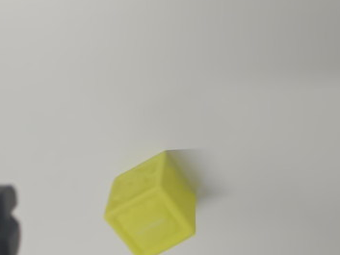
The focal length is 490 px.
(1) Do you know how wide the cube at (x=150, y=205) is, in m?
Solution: ~0.073 meters
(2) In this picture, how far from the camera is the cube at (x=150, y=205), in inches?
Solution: ~15.2 inches
